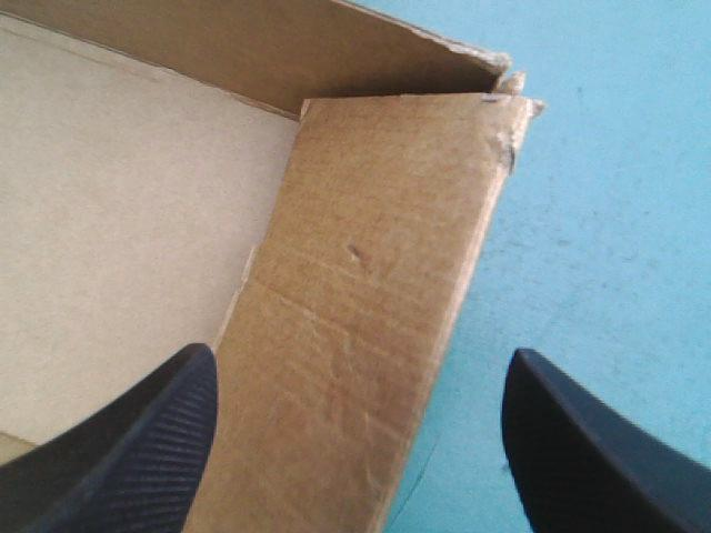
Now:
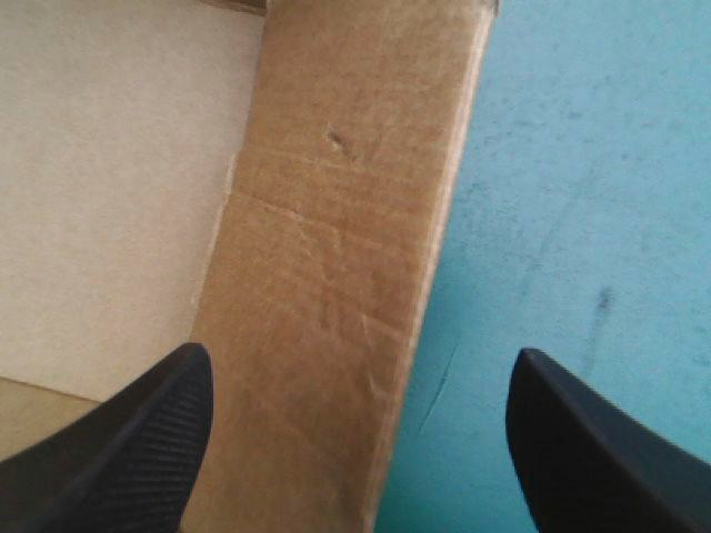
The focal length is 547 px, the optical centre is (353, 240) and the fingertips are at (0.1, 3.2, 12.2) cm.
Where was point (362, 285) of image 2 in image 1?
[367, 387]
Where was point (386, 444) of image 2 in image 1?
[376, 528]
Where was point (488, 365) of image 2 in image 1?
[462, 467]
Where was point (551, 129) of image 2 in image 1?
[540, 252]
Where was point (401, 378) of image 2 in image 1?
[396, 473]
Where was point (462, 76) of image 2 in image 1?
[475, 221]
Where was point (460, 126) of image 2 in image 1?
[469, 262]
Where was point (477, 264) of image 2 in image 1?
[461, 369]
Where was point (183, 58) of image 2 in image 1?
[210, 146]
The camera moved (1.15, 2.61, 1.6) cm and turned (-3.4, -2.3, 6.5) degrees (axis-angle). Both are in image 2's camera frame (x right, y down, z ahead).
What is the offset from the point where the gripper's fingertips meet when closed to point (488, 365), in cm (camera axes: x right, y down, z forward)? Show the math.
Same point in image 1: (462, 467)
Lens distortion: small
Corrected for the turn = (462, 467) rotated by (3.4, 2.3, -6.5) degrees = (505, 417)
Shift in y = 417 - 365 = 52 px
Pixels from centre = 417 - 240 = 177 px
Depth = (focal length * move down - pixels from centre * move ahead) / shift = (547 * 2.61 - 177 * 1.6) / 52 = (1427.67 - 283.2) / 52 = 1144.47 / 52 = 22.0 cm
Right of the camera = (x - centre x) * depth / focal length = (488 - 353) * 22.0 / 547 = 5.4 cm
Down from the camera = (y - centre y) * depth / focal length = (365 - 240) * 22.0 / 547 = 5.0 cm
Offset = (right, down, depth) - fingertips = (5.4, 5.0, 22.0) - (0.1, 3.2, 12.2) = (5.3, 1.8, 9.8) cm
Is that point where the fingertips would close? no
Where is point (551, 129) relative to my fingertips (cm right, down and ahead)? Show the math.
Same point in image 1: (540, 252)
Lens distortion: small
Corrected for the turn = (540, 252) rotated by (3.4, 2.3, -6.5) degrees = (563, 197)
Shift in y = 197 - 129 = 68 px
Pixels from centre = 197 - 240 = -43 px
Depth = (focal length * move down - pixels from centre * move ahead) / shift = (547 * 2.61 - (-43) * 1.6) / 68 = (1427.67 - (-68.8)) / 68 = 1496.47 / 68 = 22.0 cm
Right of the camera = (x - centre x) * depth / focal length = (551 - 353) * 22.0 / 547 = 8.0 cm
Down from the camera = (y - centre y) * depth / focal length = (129 - 240) * 22.0 / 547 = -4.5 cm
Offset = (right, down, depth) - fingertips = (8.0, -4.5, 22.0) - (0.1, 3.2, 12.2) = (7.9, -7.7, 9.8) cm
Is that point where the fingertips would close? no
